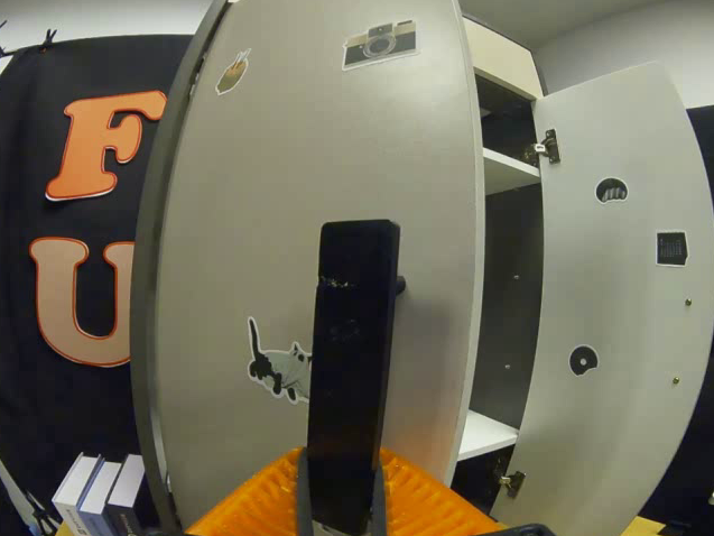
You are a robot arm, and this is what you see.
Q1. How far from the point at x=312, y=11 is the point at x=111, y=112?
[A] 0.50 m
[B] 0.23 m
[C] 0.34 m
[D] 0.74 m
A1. C

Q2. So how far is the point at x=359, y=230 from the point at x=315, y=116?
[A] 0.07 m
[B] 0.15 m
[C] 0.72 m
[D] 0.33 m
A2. A

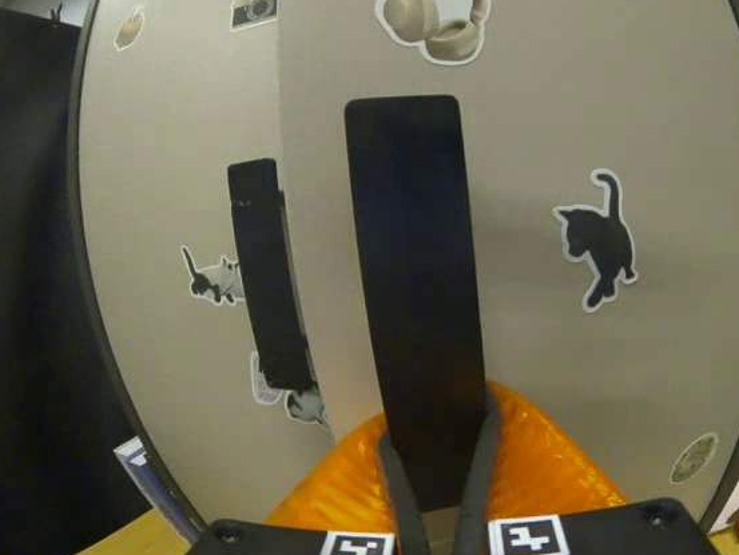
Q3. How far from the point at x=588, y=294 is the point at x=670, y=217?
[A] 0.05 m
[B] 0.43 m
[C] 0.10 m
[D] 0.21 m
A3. A

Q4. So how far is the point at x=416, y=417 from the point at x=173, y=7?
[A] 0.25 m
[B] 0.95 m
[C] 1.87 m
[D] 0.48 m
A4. A

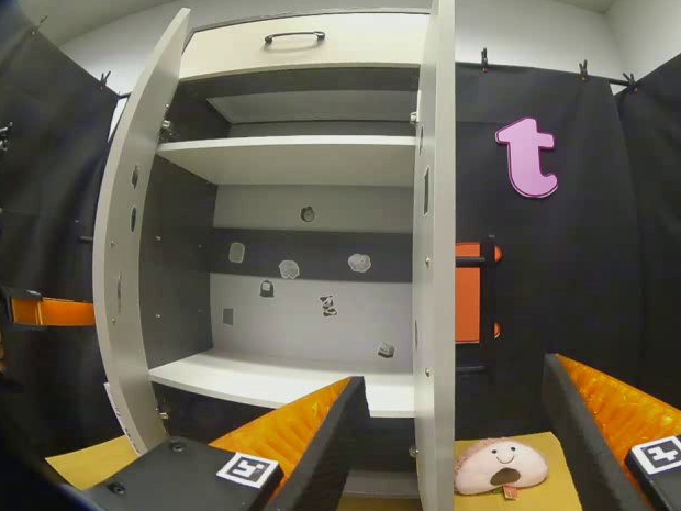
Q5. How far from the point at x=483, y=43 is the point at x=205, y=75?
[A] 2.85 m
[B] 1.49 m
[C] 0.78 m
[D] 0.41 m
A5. B

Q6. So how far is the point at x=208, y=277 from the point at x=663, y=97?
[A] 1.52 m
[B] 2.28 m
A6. A

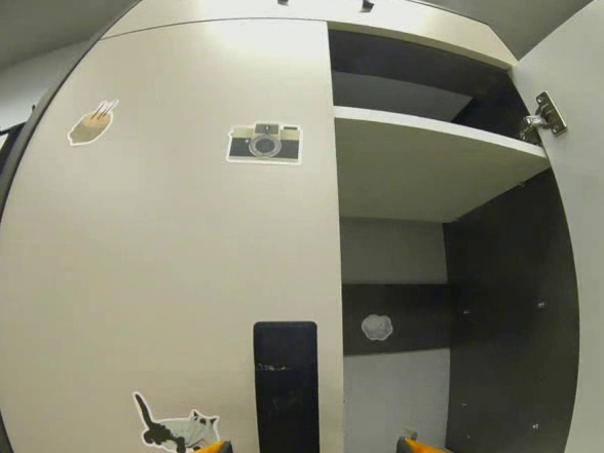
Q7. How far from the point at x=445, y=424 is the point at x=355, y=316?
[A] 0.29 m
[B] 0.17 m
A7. A

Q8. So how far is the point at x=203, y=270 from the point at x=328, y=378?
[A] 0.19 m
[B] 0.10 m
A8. B

